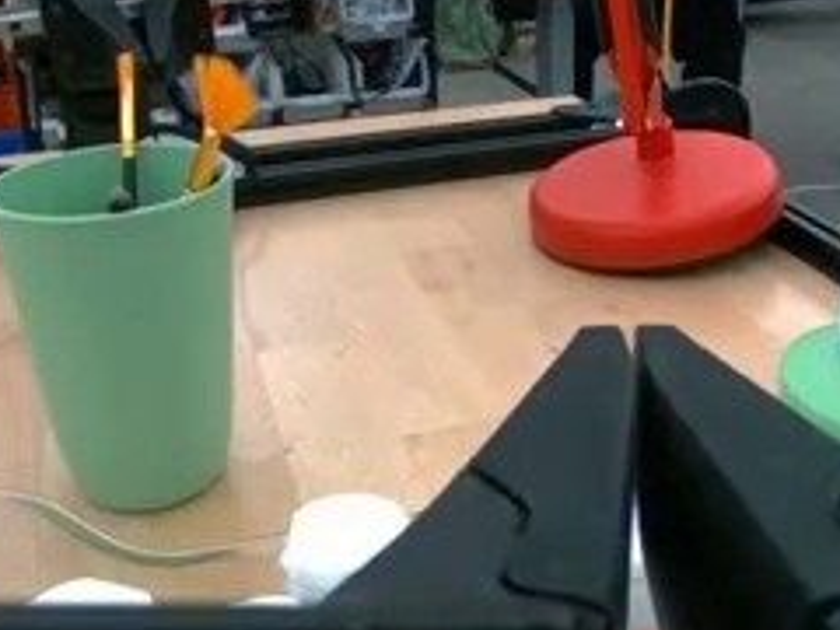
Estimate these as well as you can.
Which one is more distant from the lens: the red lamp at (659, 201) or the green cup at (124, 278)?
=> red lamp
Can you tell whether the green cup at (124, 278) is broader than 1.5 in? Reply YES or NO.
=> YES
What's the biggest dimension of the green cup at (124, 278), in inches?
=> 5.4
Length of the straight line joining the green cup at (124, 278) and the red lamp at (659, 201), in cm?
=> 32.5
